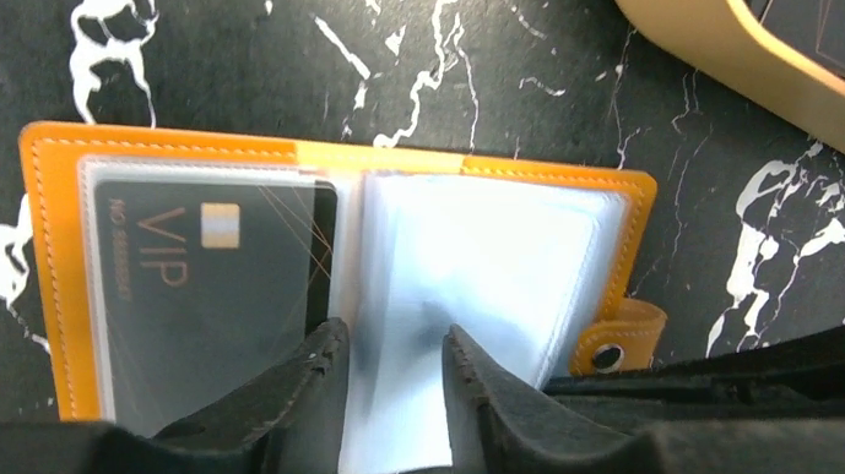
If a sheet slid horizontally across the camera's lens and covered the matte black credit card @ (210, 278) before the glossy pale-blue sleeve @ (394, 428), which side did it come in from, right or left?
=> left
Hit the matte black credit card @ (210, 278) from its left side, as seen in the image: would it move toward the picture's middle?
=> yes
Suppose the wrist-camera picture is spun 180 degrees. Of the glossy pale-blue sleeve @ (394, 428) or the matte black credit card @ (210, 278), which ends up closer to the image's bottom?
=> the matte black credit card
